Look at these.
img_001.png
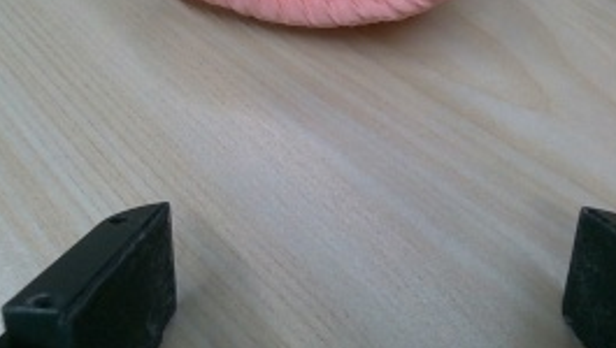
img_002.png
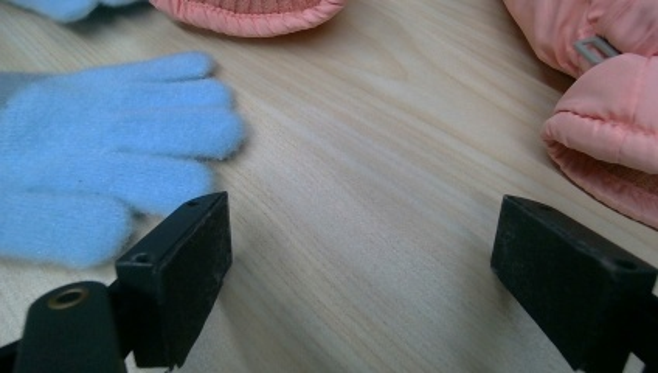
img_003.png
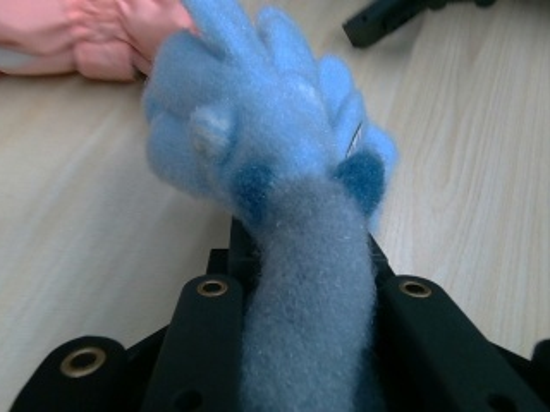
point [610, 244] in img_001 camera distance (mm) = 76
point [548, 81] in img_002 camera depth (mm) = 140
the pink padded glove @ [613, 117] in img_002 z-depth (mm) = 91
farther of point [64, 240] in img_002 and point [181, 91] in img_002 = point [181, 91] in img_002
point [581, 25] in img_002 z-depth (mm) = 111
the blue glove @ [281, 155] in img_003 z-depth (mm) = 84
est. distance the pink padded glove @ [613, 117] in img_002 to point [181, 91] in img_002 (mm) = 138
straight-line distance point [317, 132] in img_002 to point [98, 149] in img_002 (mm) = 74
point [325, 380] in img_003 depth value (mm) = 63
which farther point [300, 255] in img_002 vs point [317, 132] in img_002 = point [317, 132] in img_002
